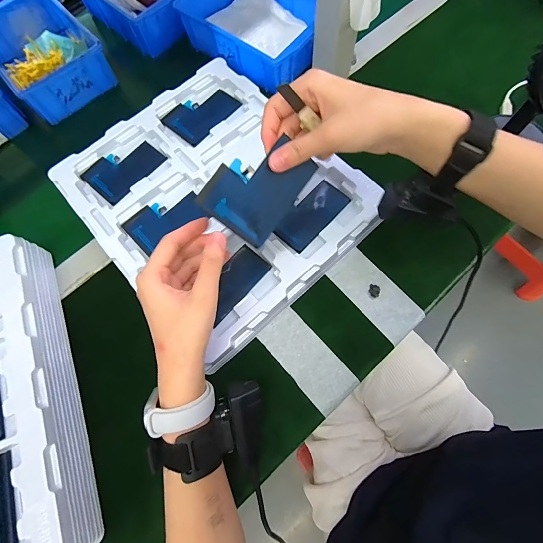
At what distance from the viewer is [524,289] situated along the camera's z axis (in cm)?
111.1

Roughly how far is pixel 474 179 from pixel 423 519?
1.055 ft

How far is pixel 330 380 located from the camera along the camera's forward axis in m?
0.330

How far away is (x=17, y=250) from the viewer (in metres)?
0.346

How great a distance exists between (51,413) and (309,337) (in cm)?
26.5

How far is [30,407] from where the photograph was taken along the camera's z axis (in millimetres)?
289

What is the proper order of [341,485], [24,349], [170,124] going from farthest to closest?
[341,485], [170,124], [24,349]

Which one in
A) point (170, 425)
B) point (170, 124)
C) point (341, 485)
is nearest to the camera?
point (170, 425)

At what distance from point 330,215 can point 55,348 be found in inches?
13.29

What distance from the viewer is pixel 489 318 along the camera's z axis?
1103mm

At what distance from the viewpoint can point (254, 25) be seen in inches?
19.37

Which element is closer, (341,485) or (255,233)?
(255,233)

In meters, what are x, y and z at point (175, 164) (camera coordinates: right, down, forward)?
(-0.119, -0.132, 0.386)

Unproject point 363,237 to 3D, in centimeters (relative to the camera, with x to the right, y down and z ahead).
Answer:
(10.3, -3.8, 35.1)

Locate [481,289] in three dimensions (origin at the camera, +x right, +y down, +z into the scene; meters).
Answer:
(0.746, 0.063, 1.106)

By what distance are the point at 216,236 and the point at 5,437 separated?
0.277 metres

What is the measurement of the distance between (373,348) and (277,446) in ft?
0.473

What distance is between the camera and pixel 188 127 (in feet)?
1.346

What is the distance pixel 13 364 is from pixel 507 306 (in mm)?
1322

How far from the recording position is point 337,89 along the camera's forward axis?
0.236 m

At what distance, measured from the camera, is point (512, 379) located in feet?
3.472

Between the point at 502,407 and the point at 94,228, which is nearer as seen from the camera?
the point at 94,228

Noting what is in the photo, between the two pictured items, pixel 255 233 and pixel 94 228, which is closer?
pixel 255 233
